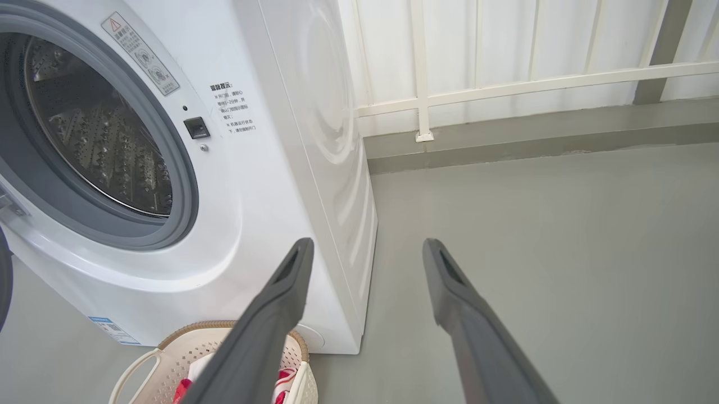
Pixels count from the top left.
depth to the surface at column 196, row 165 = 0.331 metres
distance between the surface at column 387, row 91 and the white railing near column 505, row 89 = 0.461 metres
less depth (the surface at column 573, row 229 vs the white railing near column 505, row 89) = the surface at column 573, row 229
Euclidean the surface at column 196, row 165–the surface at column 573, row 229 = 0.841 metres
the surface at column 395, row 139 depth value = 1.271 metres
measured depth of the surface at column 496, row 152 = 1.054 metres
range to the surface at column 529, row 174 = 0.956 metres
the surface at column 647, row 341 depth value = 0.456 metres
